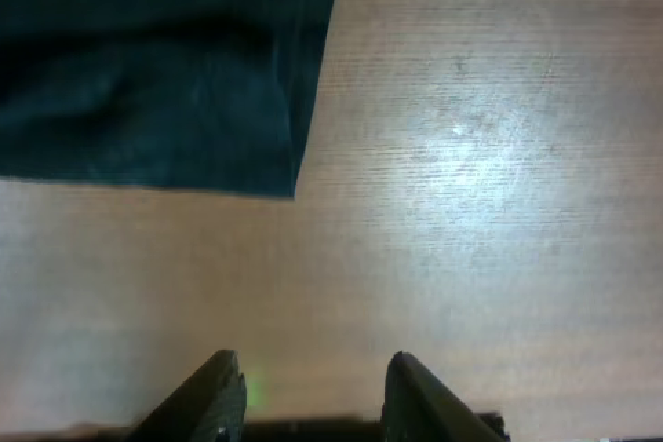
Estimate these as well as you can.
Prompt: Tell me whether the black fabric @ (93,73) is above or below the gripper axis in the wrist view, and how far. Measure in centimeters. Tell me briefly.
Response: A correction of 5.1 centimeters up.

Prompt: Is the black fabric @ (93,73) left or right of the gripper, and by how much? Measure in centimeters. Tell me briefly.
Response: Approximately 7.7 centimeters to the left.

